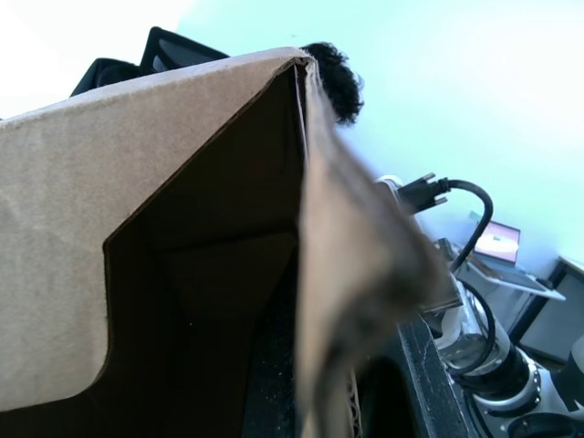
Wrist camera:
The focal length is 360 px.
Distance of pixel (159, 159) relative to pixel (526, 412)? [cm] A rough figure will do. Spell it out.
Forty-one centimetres.
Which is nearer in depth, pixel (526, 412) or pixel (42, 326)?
Pixel (42, 326).
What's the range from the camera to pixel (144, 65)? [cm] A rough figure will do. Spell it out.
Ninety-one centimetres.
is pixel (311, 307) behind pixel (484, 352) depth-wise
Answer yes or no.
No.
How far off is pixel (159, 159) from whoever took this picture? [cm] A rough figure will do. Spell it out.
Six centimetres.
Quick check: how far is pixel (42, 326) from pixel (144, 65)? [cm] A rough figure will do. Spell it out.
One hundred centimetres.
